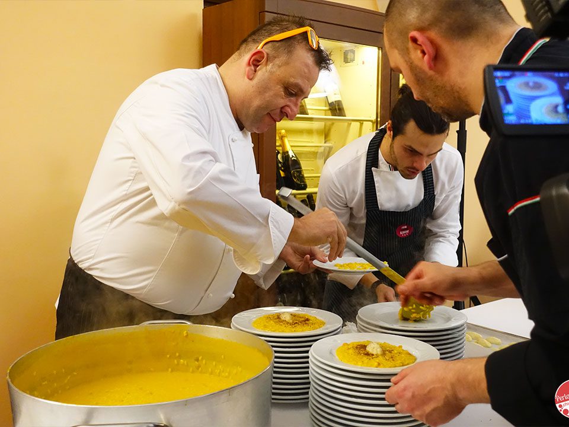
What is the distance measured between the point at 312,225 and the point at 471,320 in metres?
0.70

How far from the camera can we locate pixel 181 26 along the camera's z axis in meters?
2.83

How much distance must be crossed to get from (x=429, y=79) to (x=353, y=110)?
7.46 feet

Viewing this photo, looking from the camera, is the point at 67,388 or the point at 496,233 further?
the point at 67,388

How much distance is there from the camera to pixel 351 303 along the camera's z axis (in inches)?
94.6

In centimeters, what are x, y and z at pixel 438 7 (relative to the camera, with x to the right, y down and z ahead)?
(29, -38, 103)

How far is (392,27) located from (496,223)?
0.52 meters

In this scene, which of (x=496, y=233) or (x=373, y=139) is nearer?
(x=496, y=233)

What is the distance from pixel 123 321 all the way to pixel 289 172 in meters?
1.54

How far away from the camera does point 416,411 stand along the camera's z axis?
0.95 meters

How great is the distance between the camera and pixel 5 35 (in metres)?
2.30

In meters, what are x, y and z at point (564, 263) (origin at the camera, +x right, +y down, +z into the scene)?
(0.25, 0.04, 0.50)

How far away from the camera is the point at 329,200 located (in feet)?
7.81

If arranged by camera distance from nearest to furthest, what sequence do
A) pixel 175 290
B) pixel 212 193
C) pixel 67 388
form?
pixel 67 388
pixel 212 193
pixel 175 290

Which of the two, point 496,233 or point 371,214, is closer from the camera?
point 496,233

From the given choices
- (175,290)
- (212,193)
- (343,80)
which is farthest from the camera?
(343,80)

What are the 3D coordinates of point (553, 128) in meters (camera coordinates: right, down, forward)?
(0.28, -0.09, 0.58)

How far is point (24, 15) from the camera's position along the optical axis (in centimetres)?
234

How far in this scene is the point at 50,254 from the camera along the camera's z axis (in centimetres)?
246

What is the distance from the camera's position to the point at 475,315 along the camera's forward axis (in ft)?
6.14

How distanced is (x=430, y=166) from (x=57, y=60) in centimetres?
171

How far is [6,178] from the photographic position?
233 cm

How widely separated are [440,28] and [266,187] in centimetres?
178
